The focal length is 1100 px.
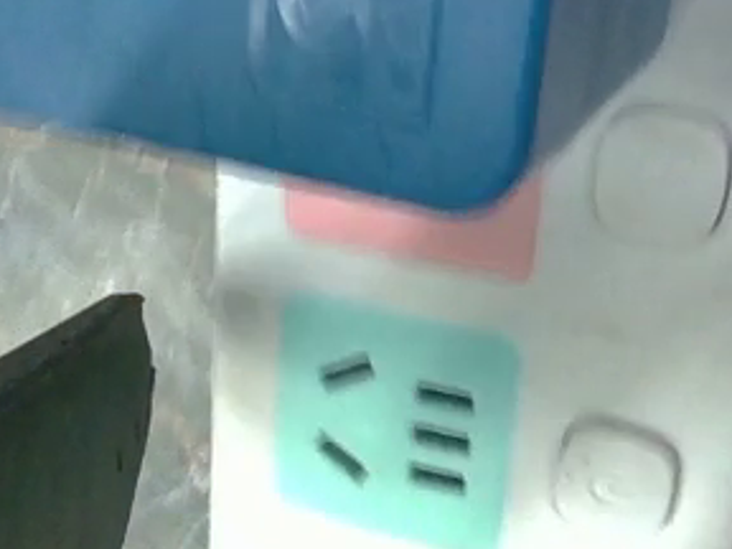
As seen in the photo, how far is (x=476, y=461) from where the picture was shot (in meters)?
0.148

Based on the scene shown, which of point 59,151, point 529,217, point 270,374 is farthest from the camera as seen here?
point 59,151

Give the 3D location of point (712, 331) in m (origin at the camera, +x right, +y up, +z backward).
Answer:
(0.042, -0.007, -0.129)

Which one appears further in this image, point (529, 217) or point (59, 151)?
point (59, 151)

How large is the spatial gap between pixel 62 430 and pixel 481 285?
0.052 meters

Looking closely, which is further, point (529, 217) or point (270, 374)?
point (270, 374)

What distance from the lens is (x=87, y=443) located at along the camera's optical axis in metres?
0.129

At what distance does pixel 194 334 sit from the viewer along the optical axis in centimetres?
20.1

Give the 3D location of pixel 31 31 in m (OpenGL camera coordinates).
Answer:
(-0.024, 0.018, -0.081)

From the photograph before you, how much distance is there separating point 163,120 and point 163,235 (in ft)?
0.391

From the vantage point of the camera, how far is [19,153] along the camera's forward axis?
0.202 metres

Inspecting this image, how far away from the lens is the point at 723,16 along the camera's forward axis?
0.373 ft

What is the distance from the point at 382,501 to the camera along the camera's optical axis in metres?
0.156

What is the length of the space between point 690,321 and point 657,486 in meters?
0.024

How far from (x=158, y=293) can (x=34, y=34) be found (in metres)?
0.123

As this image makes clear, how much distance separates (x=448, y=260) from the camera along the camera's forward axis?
5.44 inches

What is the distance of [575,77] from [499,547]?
90 millimetres

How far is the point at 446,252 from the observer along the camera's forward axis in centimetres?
13.8

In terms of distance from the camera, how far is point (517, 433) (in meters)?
0.144

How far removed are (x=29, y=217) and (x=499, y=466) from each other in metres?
0.105

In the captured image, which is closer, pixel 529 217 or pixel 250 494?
pixel 529 217

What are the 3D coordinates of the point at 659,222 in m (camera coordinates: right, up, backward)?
(0.034, 0.006, -0.126)

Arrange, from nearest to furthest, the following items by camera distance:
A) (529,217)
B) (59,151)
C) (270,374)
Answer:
(529,217)
(270,374)
(59,151)
